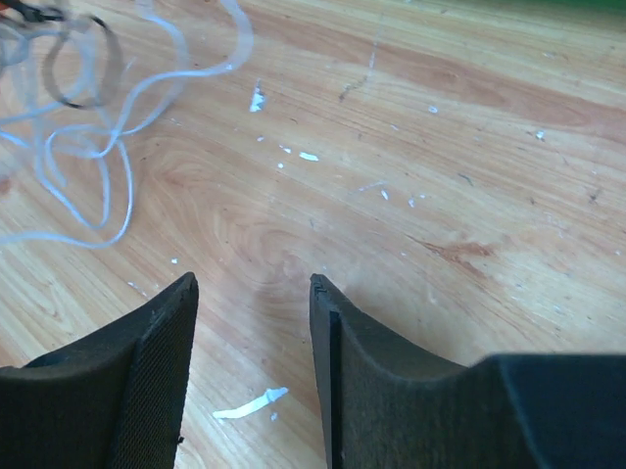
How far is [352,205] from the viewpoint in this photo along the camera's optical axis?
0.576 ft

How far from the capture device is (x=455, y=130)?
0.17m

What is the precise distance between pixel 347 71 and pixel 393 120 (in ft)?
0.11

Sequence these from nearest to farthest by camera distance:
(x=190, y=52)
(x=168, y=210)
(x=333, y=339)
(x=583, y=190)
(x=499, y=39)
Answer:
(x=333, y=339) → (x=583, y=190) → (x=499, y=39) → (x=168, y=210) → (x=190, y=52)

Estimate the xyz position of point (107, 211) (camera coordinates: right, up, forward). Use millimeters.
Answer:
(-109, 12, 213)

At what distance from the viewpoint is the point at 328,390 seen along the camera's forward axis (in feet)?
0.33

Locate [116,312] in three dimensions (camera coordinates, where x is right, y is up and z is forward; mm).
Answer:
(-96, -38, 196)

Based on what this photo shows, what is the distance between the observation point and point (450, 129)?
17.2 cm

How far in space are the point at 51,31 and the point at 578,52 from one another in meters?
0.30

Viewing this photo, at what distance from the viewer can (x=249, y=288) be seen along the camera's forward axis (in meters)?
0.18

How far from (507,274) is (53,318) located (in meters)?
0.21

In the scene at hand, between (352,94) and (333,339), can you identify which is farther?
(352,94)

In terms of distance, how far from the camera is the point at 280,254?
0.588ft

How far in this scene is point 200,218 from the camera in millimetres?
195

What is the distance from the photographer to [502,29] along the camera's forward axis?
0.18 m

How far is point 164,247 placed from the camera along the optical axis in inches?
7.76

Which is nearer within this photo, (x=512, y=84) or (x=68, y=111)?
(x=512, y=84)

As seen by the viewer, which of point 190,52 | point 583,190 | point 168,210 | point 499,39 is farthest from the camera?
point 190,52

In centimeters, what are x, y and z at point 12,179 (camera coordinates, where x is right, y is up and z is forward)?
(-18.6, 3.4, 24.1)

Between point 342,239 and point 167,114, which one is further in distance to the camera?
point 167,114

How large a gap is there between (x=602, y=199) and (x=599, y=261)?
0.02 m

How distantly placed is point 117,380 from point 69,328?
0.16 metres

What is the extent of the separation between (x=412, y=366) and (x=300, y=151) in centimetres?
13.1
